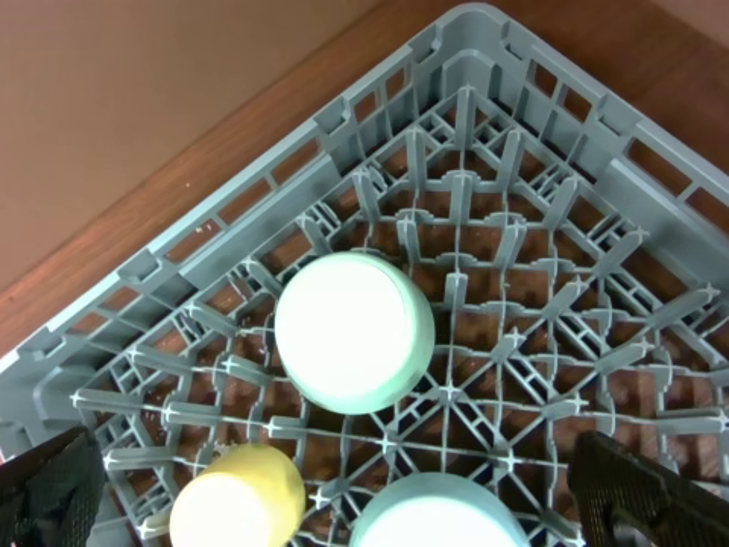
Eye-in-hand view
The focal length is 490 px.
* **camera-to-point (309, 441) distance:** 39 cm
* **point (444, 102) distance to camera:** 46 cm
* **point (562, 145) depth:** 42 cm
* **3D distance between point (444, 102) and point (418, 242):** 15 cm
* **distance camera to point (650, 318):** 38 cm
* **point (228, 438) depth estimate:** 40 cm
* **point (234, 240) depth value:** 41 cm
